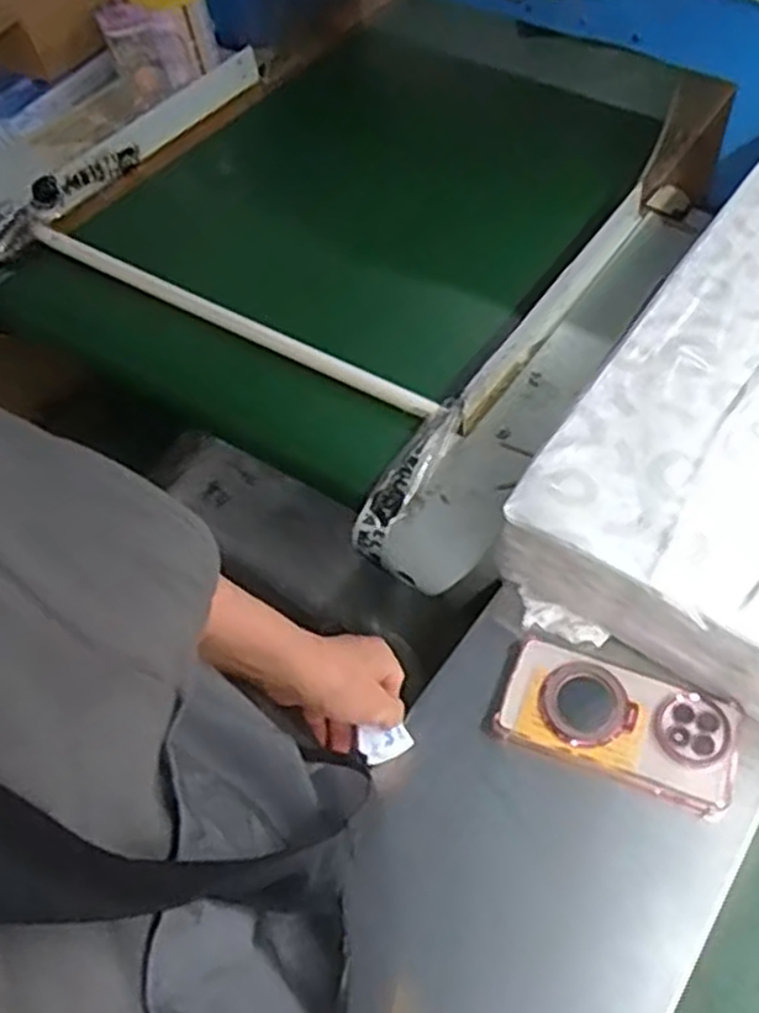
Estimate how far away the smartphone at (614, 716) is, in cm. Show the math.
Edge pixels: (503, 680), (736, 772)
Actual size across the line of sight ~ 17.1 cm
Size in the image = sqrt((736 - 503)**2 + (772 - 680)**2) = 251 px
Focal length ~ 830 px
Depth = focal length * actual size / size in the image = 830 * 17.1 / 251 = 56.5 cm
